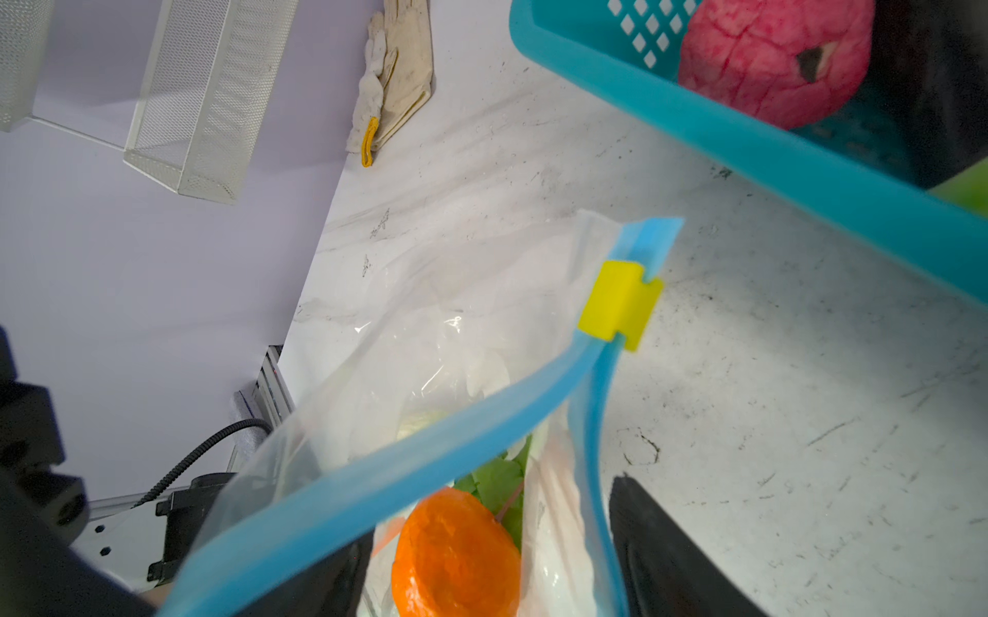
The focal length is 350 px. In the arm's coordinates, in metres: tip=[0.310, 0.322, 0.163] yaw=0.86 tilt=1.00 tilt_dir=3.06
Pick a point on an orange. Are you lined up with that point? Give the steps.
Orange: pixel (458, 558)
Where the gripper would land if it went straight down: (654, 448)
Offset right in the picture ~ -0.052 m
Offset up in the picture ~ -0.036 m
Picture right, in the arm's axes = (cos(yaw), sin(yaw)) = (cos(0.86), sin(0.86)) = (0.652, 0.758)
Picture up, in the arm's axes = (-sin(yaw), cos(yaw)) = (-0.758, 0.652)
Move = offset right * picture right + offset up * picture up = -0.052 * (0.652, 0.758) + (-0.036) * (-0.758, 0.652) = (-0.007, -0.063) m
Target = tip + move = (0.310, 0.322) + (-0.007, -0.063) = (0.303, 0.259) m
Distance to move = sqrt((-0.007)**2 + (-0.063)**2) = 0.063 m
Lined up (within 0.02 m)? 0.063 >= 0.02, so no
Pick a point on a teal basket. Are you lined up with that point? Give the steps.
Teal basket: pixel (835, 165)
Where the gripper would land if it went straight down: (654, 448)
Offset right in the picture ~ 0.086 m
Offset up in the picture ~ 0.077 m
Picture right, in the arm's axes = (cos(yaw), sin(yaw)) = (cos(0.86), sin(0.86)) = (0.652, 0.758)
Picture up, in the arm's axes = (-sin(yaw), cos(yaw)) = (-0.758, 0.652)
Move = offset right * picture right + offset up * picture up = 0.086 * (0.652, 0.758) + 0.077 * (-0.758, 0.652) = (-0.002, 0.115) m
Target = tip + move = (0.310, 0.322) + (-0.002, 0.115) = (0.308, 0.437) m
Distance to move = sqrt((-0.002)**2 + 0.115**2) = 0.115 m
Lined up (within 0.02 m)? 0.115 >= 0.02, so no
